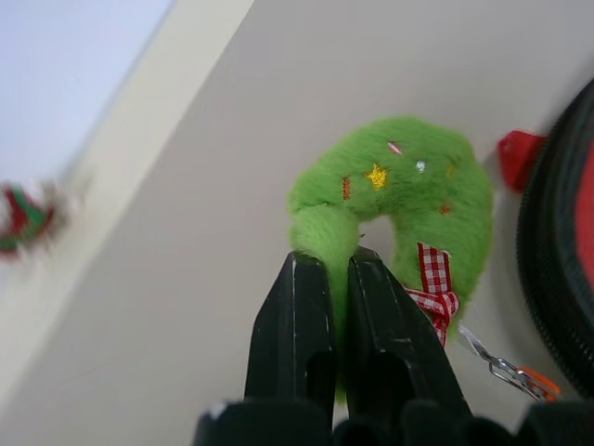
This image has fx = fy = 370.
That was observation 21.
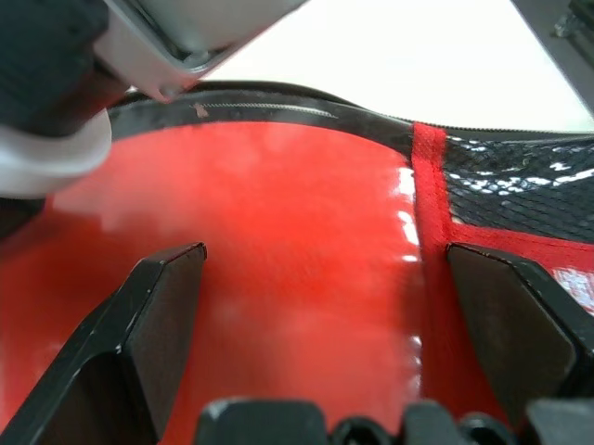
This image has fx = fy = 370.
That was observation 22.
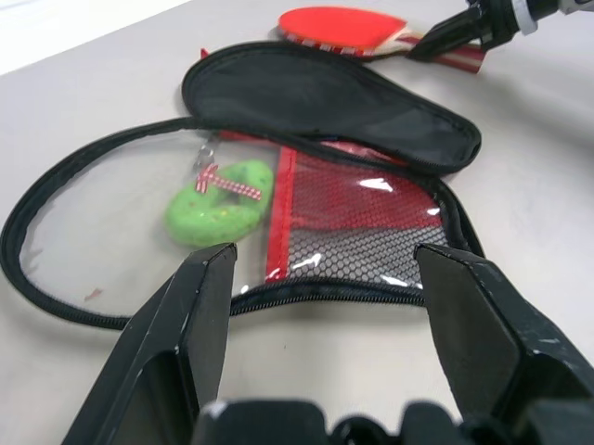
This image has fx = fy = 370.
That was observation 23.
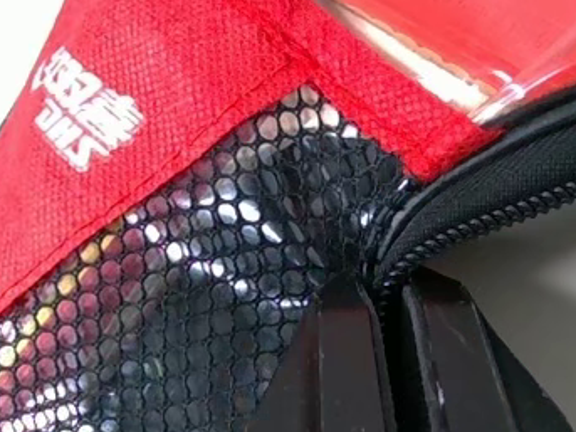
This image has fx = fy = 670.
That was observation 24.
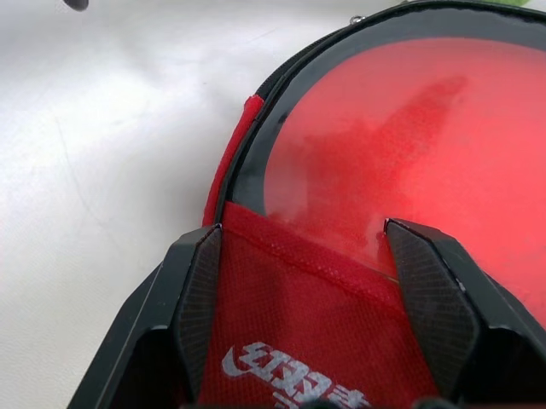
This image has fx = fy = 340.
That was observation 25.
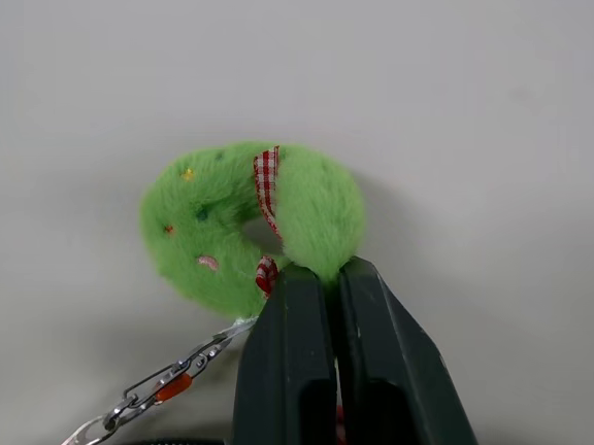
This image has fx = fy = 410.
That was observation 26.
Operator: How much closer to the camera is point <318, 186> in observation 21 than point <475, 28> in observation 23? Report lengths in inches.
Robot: 9.6in
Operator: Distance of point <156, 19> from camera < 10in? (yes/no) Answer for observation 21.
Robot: no
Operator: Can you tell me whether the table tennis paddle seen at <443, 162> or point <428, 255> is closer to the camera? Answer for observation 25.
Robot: point <428, 255>
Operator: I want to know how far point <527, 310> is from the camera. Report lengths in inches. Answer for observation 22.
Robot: 2.7in
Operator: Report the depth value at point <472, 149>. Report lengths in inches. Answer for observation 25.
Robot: 4.7in
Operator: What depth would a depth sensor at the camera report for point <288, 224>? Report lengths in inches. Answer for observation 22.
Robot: 4.4in
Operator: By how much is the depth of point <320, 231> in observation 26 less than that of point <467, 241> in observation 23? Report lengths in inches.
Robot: 4.7in
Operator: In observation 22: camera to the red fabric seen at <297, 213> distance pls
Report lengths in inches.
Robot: 4.5in
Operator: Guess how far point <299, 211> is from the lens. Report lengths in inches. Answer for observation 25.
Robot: 4.3in
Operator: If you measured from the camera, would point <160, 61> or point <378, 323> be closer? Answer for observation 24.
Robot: point <378, 323>
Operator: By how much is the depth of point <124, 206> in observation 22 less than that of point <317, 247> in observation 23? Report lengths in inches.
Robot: 3.0in
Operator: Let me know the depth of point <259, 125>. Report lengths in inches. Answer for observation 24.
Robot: 4.0in
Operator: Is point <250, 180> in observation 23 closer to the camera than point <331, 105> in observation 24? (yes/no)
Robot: no
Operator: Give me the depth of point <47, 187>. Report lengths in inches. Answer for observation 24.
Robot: 4.6in
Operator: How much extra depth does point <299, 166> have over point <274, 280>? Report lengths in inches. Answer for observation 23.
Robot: 2.5in
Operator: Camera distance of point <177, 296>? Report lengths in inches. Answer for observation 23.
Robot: 2.8in
